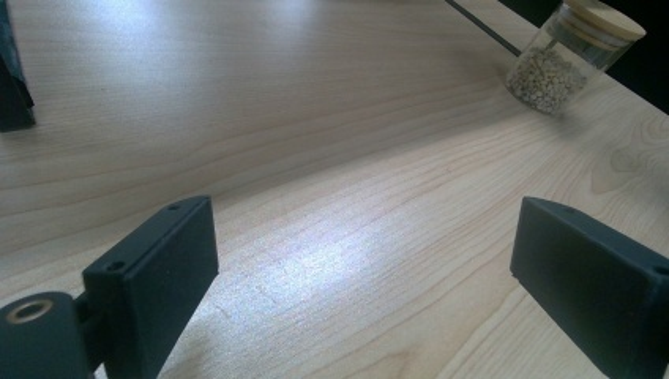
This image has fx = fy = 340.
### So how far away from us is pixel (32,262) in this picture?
3.4 inches

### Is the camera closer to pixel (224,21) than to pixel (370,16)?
yes

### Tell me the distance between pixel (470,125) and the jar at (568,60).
3.4 inches

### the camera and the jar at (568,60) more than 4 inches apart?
yes

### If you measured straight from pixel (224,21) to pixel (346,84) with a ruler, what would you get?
3.1 inches

